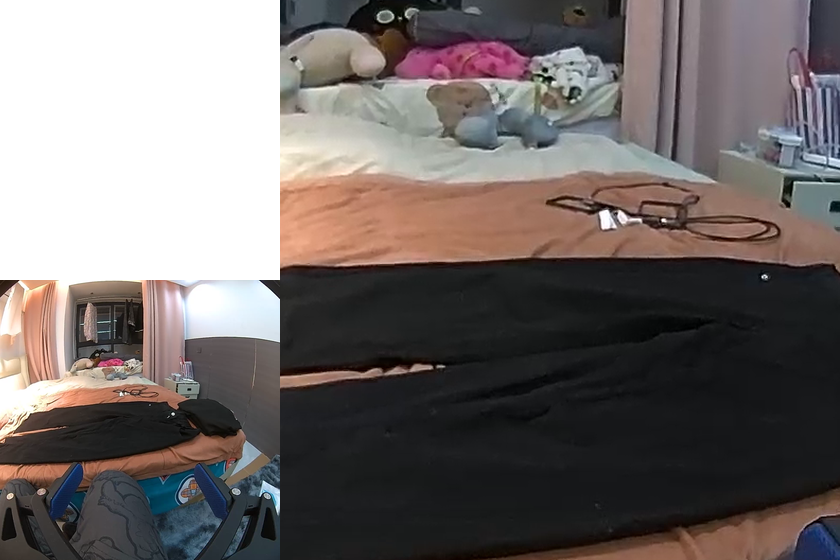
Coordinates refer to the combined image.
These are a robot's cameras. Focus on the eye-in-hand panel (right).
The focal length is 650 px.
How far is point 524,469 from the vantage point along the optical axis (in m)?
0.426

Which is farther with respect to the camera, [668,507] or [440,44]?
[440,44]

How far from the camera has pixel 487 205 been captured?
1094 millimetres

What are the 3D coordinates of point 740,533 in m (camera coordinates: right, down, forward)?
(0.117, 0.160, 0.384)

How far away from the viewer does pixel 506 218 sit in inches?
41.08

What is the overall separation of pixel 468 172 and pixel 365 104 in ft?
1.851

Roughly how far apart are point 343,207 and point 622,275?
508 mm

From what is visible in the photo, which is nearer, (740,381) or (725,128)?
(740,381)

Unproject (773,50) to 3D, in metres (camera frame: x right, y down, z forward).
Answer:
(0.717, -0.774, 2.029)

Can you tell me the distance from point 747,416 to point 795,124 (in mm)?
1773

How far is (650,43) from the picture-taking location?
1.883m

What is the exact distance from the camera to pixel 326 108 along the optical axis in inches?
67.92

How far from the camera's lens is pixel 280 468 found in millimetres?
412

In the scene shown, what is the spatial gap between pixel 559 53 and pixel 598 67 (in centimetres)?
13.4

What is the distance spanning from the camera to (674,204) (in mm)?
1152

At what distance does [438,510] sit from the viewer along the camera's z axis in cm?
37.8

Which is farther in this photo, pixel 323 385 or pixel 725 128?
pixel 725 128
